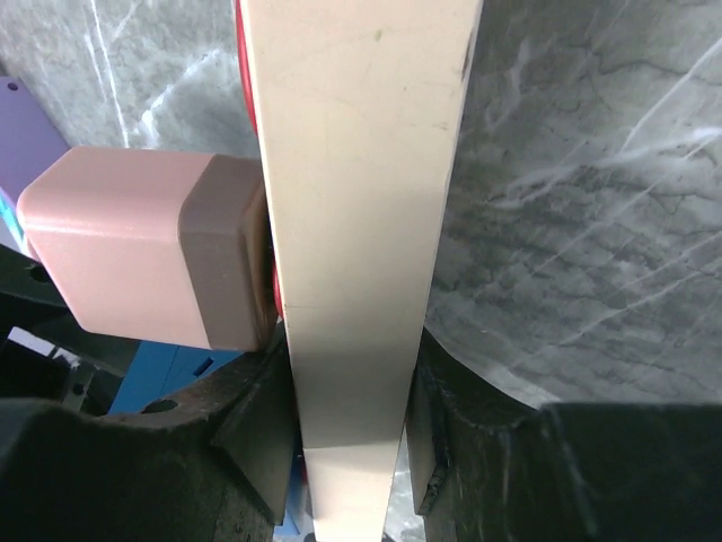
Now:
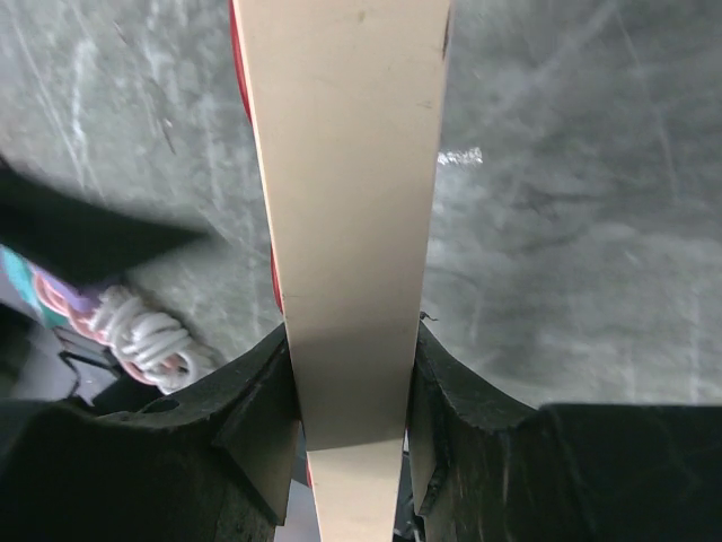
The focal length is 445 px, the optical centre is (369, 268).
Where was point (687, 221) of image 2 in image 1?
out of view
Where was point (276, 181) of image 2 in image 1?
moved
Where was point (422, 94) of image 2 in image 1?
moved
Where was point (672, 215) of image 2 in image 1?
out of view
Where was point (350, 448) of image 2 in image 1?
moved
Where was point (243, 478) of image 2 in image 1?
on the gripper
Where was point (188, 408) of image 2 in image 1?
on the gripper
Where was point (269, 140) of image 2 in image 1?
moved
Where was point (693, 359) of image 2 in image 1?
out of view
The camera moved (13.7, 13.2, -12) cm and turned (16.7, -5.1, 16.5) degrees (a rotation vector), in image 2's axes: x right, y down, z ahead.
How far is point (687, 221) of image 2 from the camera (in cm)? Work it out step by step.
Match in image 1: out of view, so can't triangulate
Estimated depth ≈ 15.0 cm
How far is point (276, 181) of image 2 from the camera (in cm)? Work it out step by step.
Match in image 1: it moved, so can't triangulate
Estimated depth ≈ 7.3 cm
